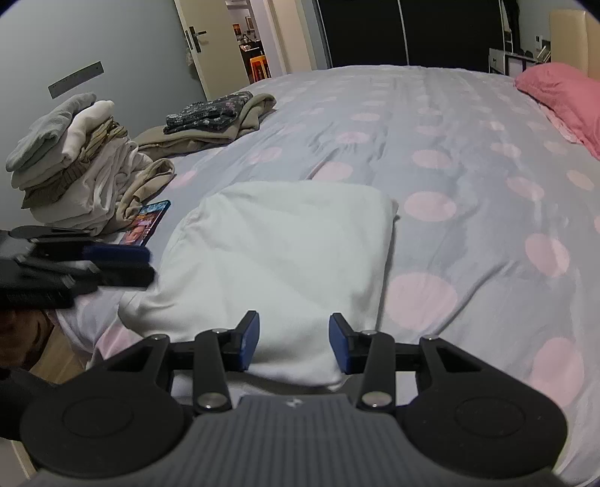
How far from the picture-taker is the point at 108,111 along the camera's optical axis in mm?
453

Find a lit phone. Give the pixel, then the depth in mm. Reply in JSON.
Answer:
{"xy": [146, 221], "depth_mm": 465}

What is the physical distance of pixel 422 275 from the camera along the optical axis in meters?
0.269

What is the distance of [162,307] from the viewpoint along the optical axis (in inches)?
10.14

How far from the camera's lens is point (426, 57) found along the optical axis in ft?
5.790

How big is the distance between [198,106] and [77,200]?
488mm

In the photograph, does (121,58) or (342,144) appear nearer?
(342,144)

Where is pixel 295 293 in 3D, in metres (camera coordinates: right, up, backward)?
(0.000, -0.035, -0.237)

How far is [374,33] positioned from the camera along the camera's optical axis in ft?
5.925

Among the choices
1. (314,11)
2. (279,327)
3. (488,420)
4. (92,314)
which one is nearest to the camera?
(488,420)

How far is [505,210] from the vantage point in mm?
305

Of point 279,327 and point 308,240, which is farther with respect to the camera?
point 308,240

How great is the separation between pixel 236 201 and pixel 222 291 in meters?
0.135

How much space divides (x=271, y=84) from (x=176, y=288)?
1.375 m

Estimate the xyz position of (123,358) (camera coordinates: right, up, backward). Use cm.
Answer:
(-5.1, -3.1, -6.7)

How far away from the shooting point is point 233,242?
1.002 feet

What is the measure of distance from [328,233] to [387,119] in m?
0.482

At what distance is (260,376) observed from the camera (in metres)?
0.210
